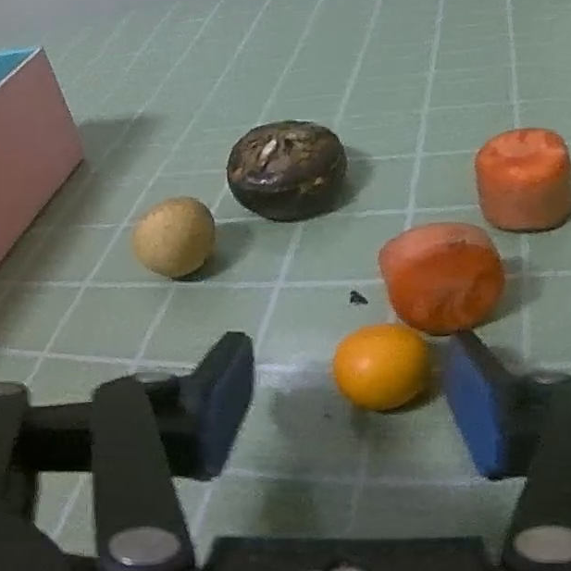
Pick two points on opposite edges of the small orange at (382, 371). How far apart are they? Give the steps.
Physical size ≈ 2.1 cm
Edges: (382, 324), (382, 412)
Size in pixels = 412 - 324 = 88 px
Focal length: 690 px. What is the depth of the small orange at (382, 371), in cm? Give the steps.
Depth = focal length * physical size / size in pixels = 690 * 2.1 / 88 = 16.5 cm
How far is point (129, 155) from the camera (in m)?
0.30
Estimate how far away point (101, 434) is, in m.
0.08
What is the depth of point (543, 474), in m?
0.07
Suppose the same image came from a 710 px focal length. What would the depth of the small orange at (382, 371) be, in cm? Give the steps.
Depth = focal length * physical size / size in pixels = 710 * 2.1 / 88 = 16.9 cm
